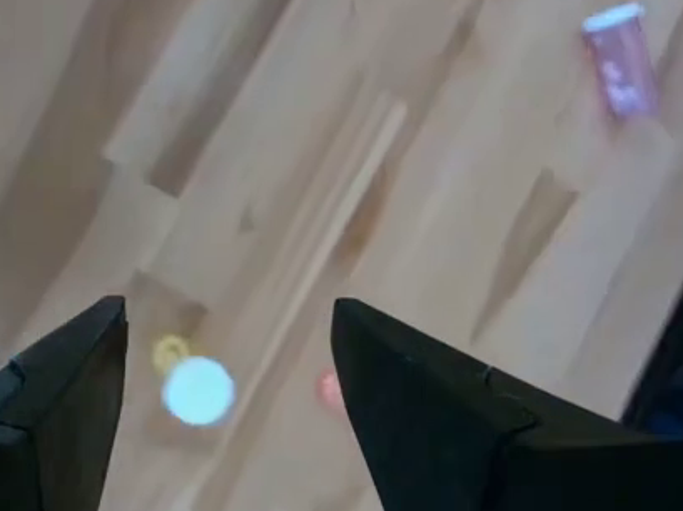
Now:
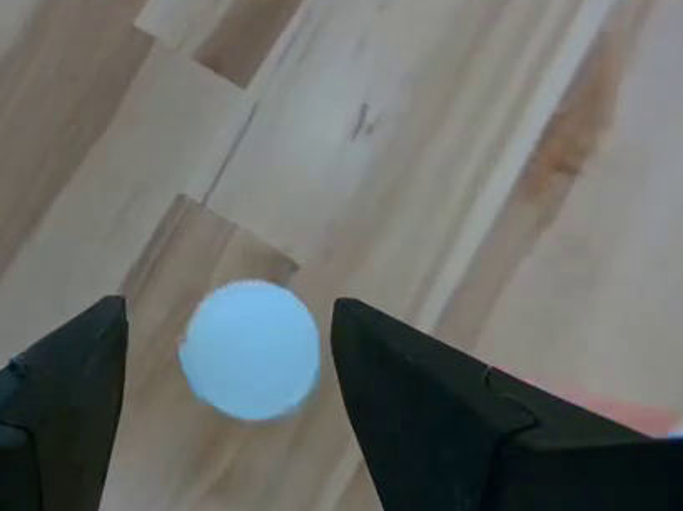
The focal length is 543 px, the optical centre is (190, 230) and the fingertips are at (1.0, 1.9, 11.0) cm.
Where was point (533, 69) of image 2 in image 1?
[343, 187]
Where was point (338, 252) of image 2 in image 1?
[230, 303]
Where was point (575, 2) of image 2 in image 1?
[369, 145]
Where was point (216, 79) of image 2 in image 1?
[158, 193]
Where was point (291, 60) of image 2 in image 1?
[205, 180]
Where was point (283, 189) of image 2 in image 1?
[199, 264]
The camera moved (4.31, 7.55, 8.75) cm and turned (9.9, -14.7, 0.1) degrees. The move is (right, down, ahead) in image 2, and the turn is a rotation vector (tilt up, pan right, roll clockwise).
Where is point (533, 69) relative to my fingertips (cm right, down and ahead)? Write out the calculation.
Match in image 1: (343, 187)
Lens distortion: small
Corrected for the turn = (343, 187) rotated by (-9.9, 14.7, -0.1) degrees = (510, 282)
Parallax in y = 282 - 69 = 213 px
Pixels from centre = 282 - 230 = 52 px
Depth = (focal length * move down - pixels from centre * move ahead) / parallax = (543 * 7.55 - 52 * 8.75) / 213 = (4099.65 - 455) / 213 = 3644.65 / 213 = 17.1 cm
Right of the camera = (x - centre x) * depth / focal length = (533 - 190) * 17.1 / 543 = 10.8 cm
Down from the camera = (y - centre y) * depth / focal length = (69 - 230) * 17.1 / 543 = -5.1 cm
From the fingertips = (right, down, depth) - fingertips = (10.8, -5.1, 17.1) - (1.0, 1.9, 11.0) = (9.8, -7.0, 6.1) cm
Between the fingers? no
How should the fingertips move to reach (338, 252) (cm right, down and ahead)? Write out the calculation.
Match in image 1: (230, 303)
Lens distortion: small
Corrected for the turn = (230, 303) rotated by (-9.9, 14.7, -0.1) degrees = (381, 409)
Parallax in y = 409 - 252 = 157 px
Pixels from centre = 409 - 230 = 179 px
Depth = (focal length * move down - pixels from centre * move ahead) / parallax = (543 * 7.55 - 179 * 8.75) / 157 = (4099.65 - 1566.25) / 157 = 2533.4 / 157 = 16.1 cm
Right of the camera = (x - centre x) * depth / focal length = (338 - 190) * 16.1 / 543 = 4.4 cm
Down from the camera = (y - centre y) * depth / focal length = (252 - 230) * 16.1 / 543 = 0.7 cm
From the fingertips = (right, down, depth) - fingertips = (4.4, 0.7, 16.1) - (1.0, 1.9, 11.0) = (3.4, -1.2, 5.1) cm
Between the fingers? no
